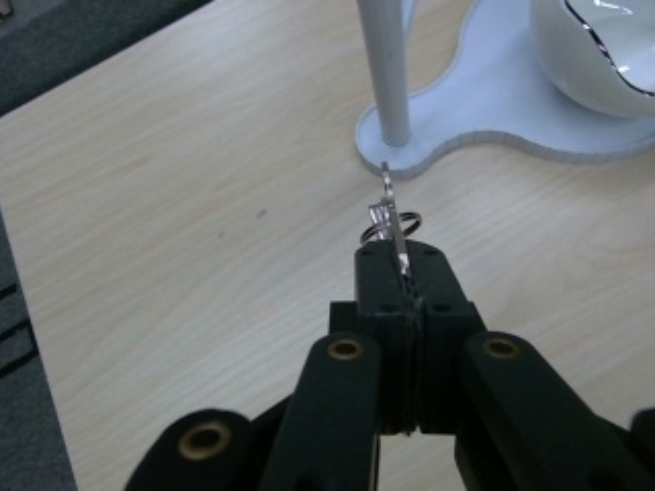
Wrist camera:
Prompt: What depth does the camera see the spot at pixel (138, 138) at? Use a full sentence.
Response: Measured from the camera, the spot at pixel (138, 138) is 372 millimetres away.

Prompt: Which is nearer to us in this shot, the white stand at (500, 103) or the spot at pixel (1, 23)? Use a full sentence.
Response: In the comparison between the white stand at (500, 103) and the spot at pixel (1, 23), the closer to the camera is the white stand at (500, 103).

Prompt: Tell me the depth offset from the spot at pixel (396, 111) to the spot at pixel (287, 101). Use a full sentence.
Response: The extra depth of the spot at pixel (287, 101) over the spot at pixel (396, 111) is 83 millimetres.

Prompt: What is the range offset of the spot at pixel (23, 283) behind the spot at pixel (635, 350)? Use a full sentence.
Response: The difference in camera distance, the spot at pixel (23, 283) minus the spot at pixel (635, 350), is 98 millimetres.

Prompt: Tell me the distance from the viewpoint to the spot at pixel (557, 99). Use a full sentence.
Response: By my estimate, the spot at pixel (557, 99) is 296 millimetres from the camera.

